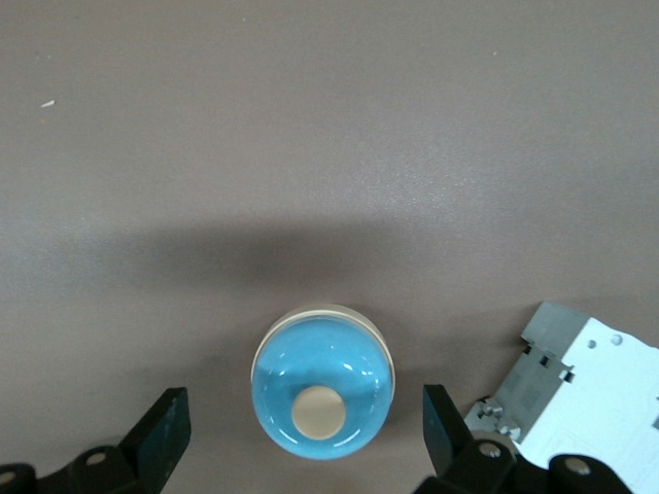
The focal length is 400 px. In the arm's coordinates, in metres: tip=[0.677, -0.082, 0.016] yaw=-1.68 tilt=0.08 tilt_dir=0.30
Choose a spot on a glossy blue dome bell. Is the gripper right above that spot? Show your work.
Glossy blue dome bell: at (322, 399)
Spot straight below the gripper: (305, 393)
Error right in the image ≈ 0.008 m
Error up in the image ≈ 0.006 m
Image right, in the arm's axes = (cos(yaw), sin(yaw)) = (cos(-1.68), sin(-1.68)) = (-0.109, -0.994)
Image up, in the arm's axes = (-sin(yaw), cos(yaw)) = (0.994, -0.109)
Move = error right × image right + error up × image up = 0.008 × (-0.109, -0.994) + 0.006 × (0.994, -0.109) = (0.005, -0.009) m
New position = tip + move = (0.677, -0.082) + (0.005, -0.009) = (0.682, -0.091) m
Distance to move = √(0.005² + (-0.009)²) = 0.010 m
Lined up (within 0.02 m)? 0.010 < 0.02, so yes
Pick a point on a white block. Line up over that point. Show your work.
White block: at (582, 376)
Spot straight below the gripper: (305, 393)
Error right in the image ≈ 0.105 m
Error up in the image ≈ 0.012 m
Image right, in the arm's axes = (cos(yaw), sin(yaw)) = (cos(-1.68), sin(-1.68)) = (-0.109, -0.994)
Image up, in the arm's axes = (-sin(yaw), cos(yaw)) = (0.994, -0.109)
Move = error right × image right + error up × image up = 0.105 × (-0.109, -0.994) + 0.012 × (0.994, -0.109) = (0.000, -0.106) m
New position = tip + move = (0.677, -0.082) + (0.000, -0.106) = (0.677, -0.188) m
Distance to move = √(0.000² + (-0.106)²) = 0.106 m
Already lined up (within 0.02 m)? 0.106 ≥ 0.02, so no
